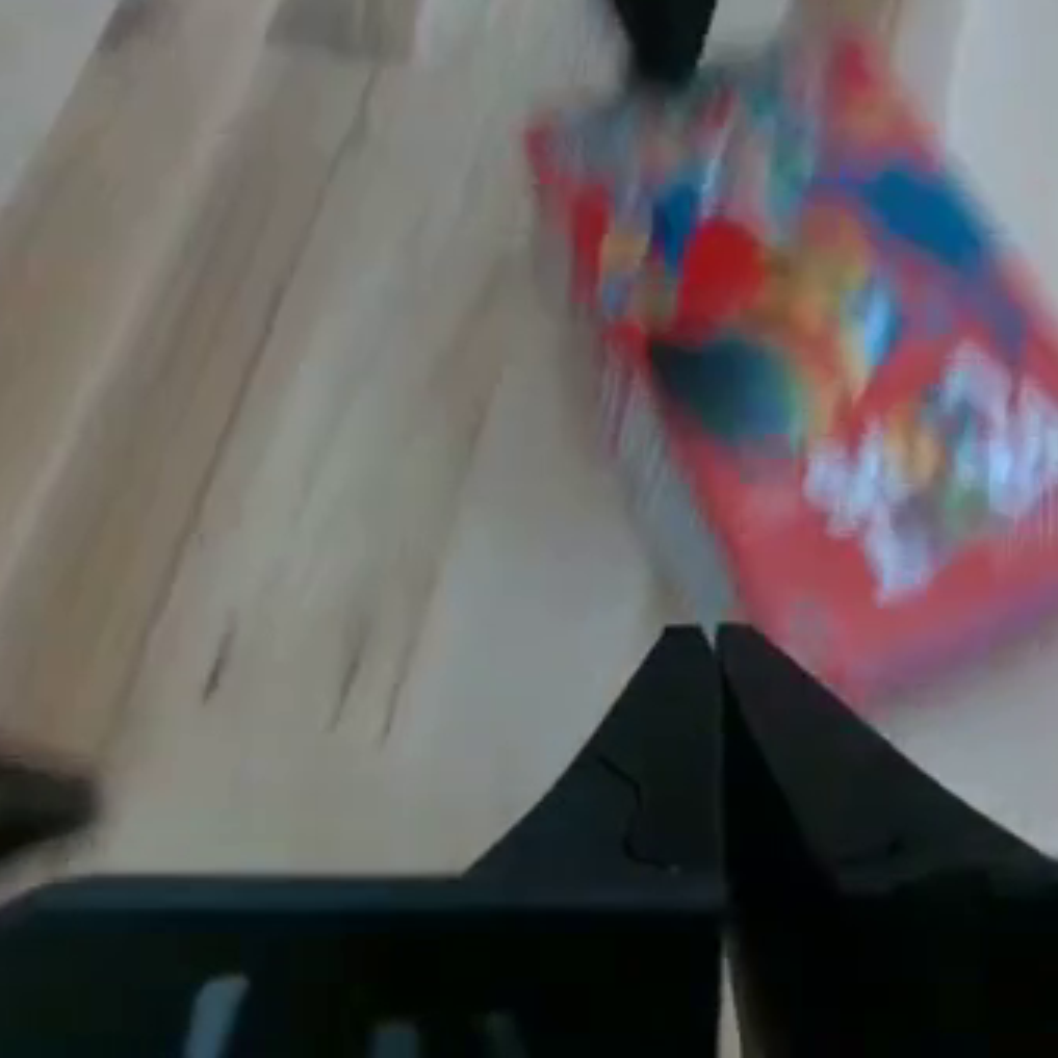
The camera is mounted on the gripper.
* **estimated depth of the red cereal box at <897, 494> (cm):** 16.8
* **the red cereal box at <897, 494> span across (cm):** 8.3
